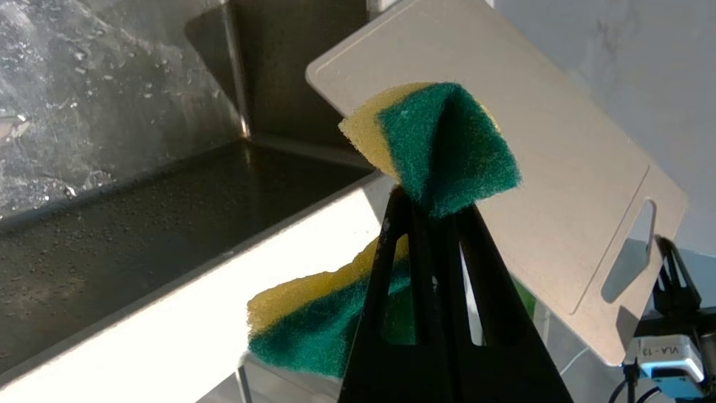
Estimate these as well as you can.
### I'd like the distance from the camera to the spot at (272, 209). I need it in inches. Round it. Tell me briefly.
It's about 18 in away.

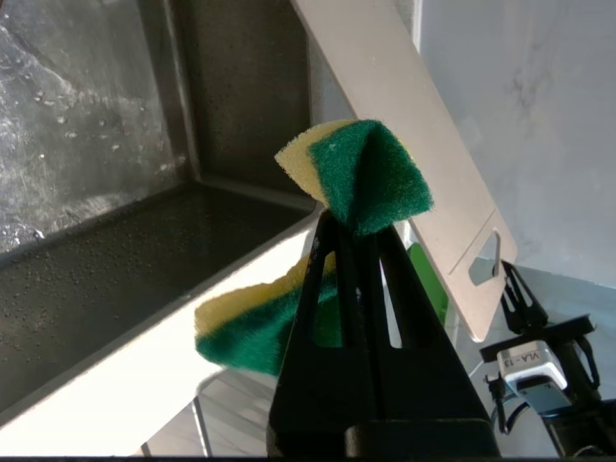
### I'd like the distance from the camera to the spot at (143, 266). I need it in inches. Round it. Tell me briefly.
It's about 17 in away.

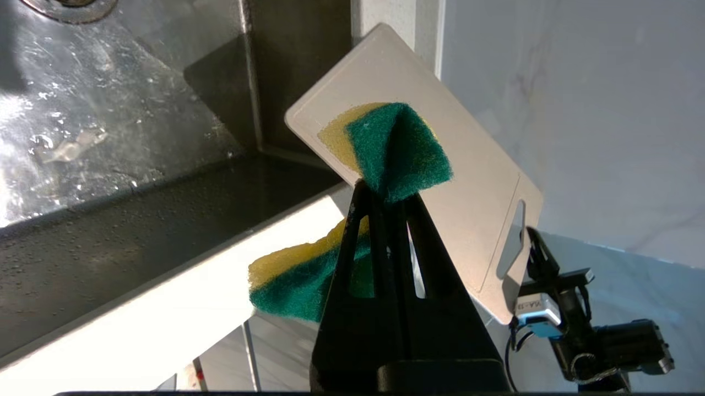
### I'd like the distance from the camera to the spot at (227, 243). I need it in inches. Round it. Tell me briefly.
It's about 15 in away.

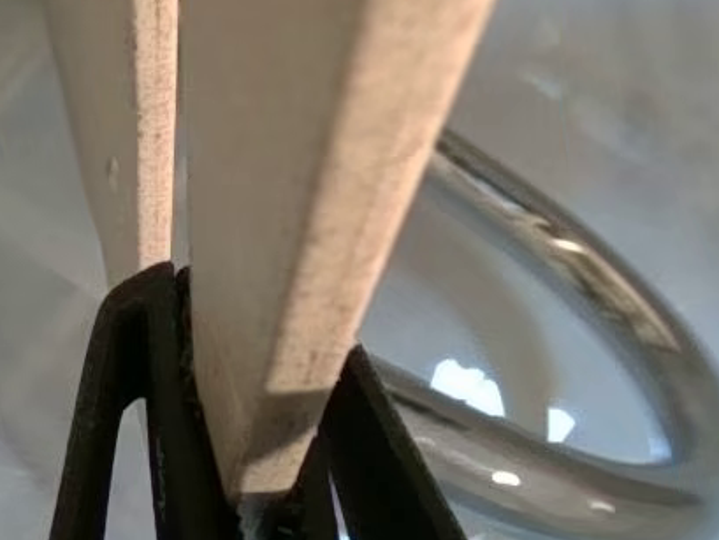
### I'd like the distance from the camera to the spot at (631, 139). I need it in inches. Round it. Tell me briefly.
It's about 19 in away.

